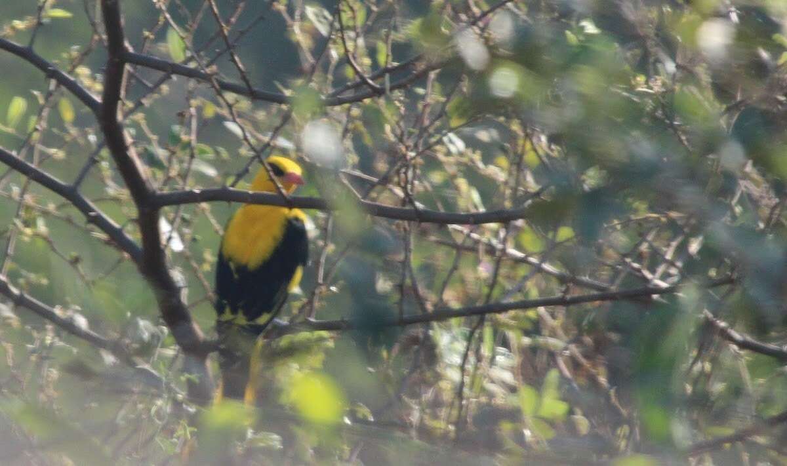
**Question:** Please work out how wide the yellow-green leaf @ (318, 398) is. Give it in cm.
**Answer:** 3.8 centimetres

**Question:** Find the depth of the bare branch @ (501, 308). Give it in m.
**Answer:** 1.471 metres

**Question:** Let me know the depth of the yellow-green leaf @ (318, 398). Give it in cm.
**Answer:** 97.2 centimetres

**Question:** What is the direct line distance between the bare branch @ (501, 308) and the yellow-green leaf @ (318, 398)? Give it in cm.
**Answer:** 52.3 centimetres

